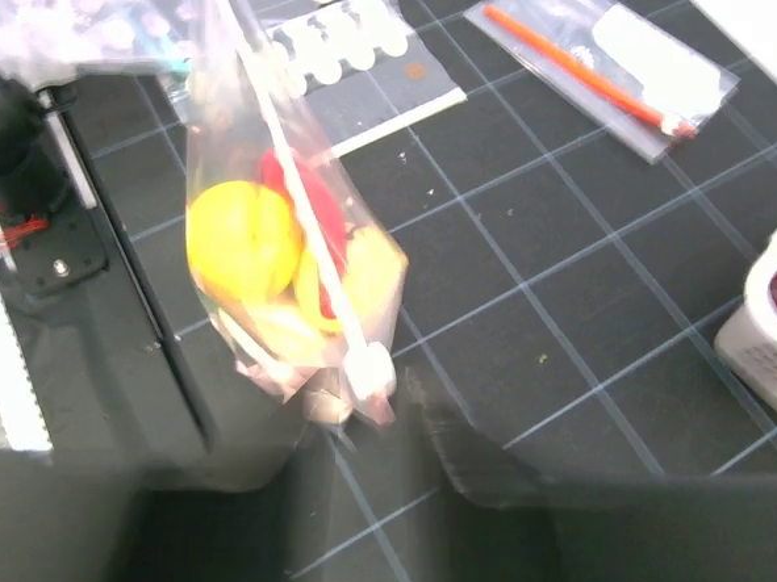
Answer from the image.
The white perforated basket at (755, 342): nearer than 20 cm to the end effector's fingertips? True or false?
false
